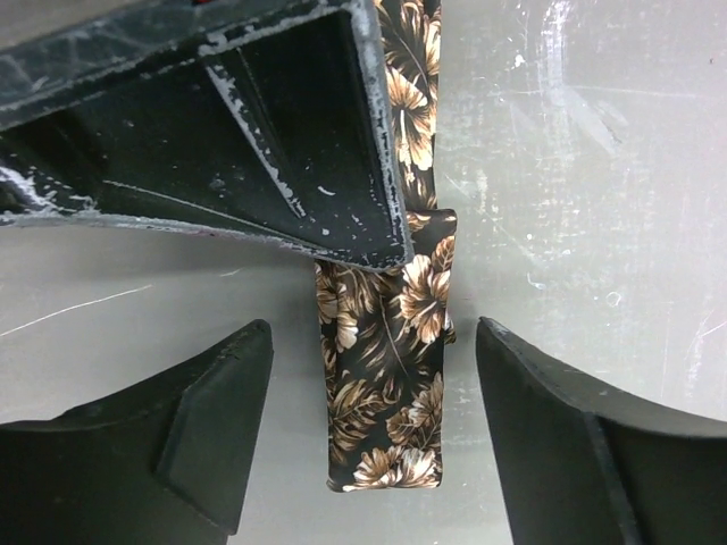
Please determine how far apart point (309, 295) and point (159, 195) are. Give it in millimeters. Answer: 74 millimeters
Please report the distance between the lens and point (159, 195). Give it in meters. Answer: 0.086 meters
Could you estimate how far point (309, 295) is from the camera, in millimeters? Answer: 153 millimeters
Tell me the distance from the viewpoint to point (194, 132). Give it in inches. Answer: 3.1 inches
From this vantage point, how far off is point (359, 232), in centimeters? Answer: 11.0 centimeters
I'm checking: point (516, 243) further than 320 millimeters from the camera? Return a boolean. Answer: false
